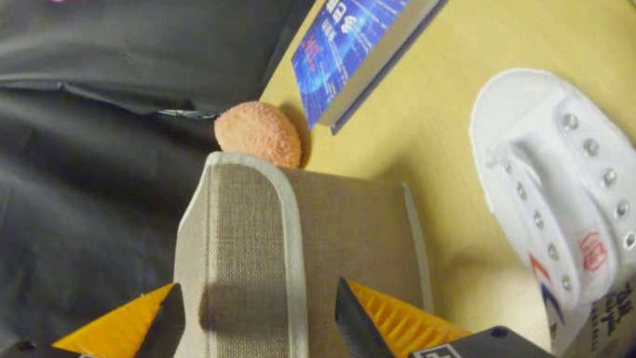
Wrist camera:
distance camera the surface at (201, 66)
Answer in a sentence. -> The depth of the surface at (201, 66) is 63 centimeters.
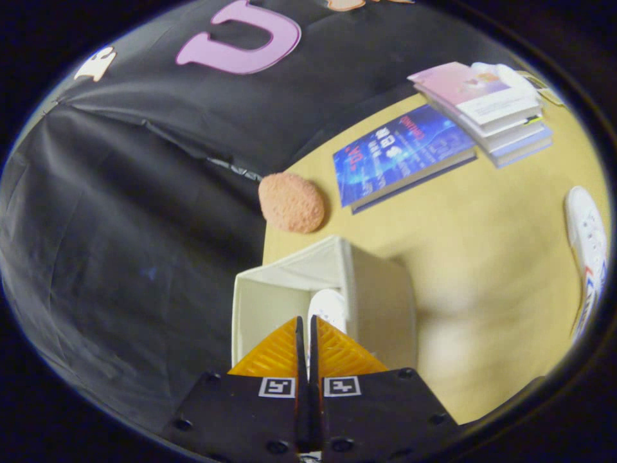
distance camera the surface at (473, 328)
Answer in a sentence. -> The depth of the surface at (473, 328) is 18 centimeters.
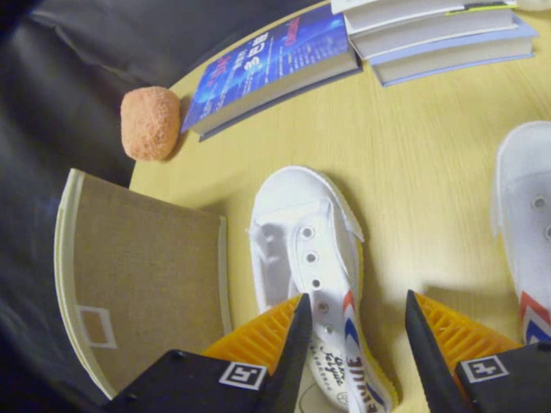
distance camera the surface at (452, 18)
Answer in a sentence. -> The depth of the surface at (452, 18) is 13 centimeters.
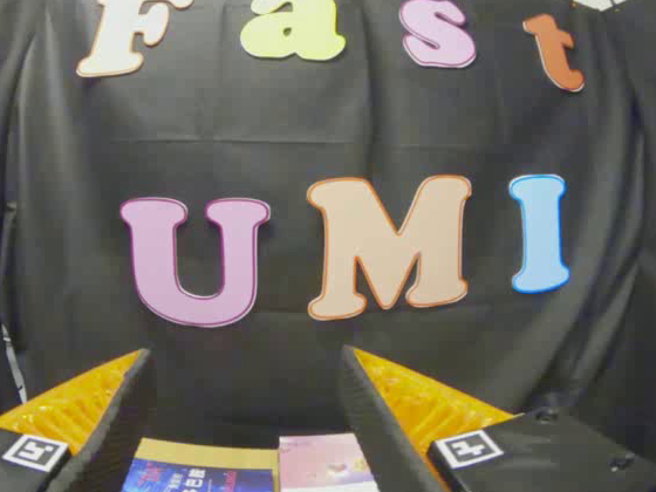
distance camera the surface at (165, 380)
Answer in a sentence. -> The depth of the surface at (165, 380) is 73 centimeters.
